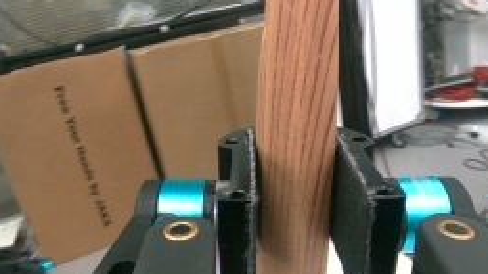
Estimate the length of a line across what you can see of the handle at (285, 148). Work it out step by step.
Actual span ≈ 1.7 cm
Opposite edges: (258, 148), (333, 149)
Span in pixels = sqrt((333 - 258)^2 + (149 - 148)^2) = 75 px
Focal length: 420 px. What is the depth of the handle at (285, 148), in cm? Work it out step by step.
Distance from the camera = focal length * actual span / span in pixels = 420 * 1.7 / 75 = 9.5 cm
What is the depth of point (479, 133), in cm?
247.5
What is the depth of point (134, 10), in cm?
226.6
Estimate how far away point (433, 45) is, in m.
2.922
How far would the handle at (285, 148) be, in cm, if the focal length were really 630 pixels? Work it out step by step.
Distance from the camera = focal length * actual span / span in pixels = 630 * 1.7 / 75 = 14.3 cm
